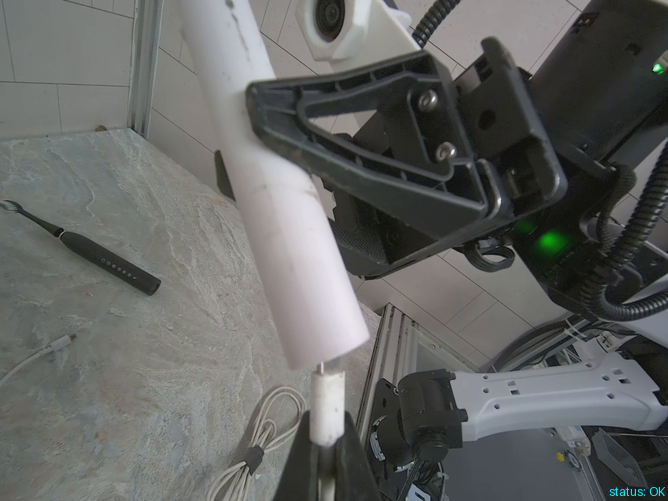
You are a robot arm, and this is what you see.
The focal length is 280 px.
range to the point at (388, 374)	503mm
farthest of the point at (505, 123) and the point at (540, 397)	the point at (540, 397)
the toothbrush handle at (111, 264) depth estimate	369mm
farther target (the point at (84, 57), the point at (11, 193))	the point at (84, 57)
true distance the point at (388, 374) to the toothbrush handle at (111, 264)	462mm
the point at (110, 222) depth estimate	435mm
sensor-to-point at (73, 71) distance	490mm
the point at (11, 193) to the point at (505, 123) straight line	587mm
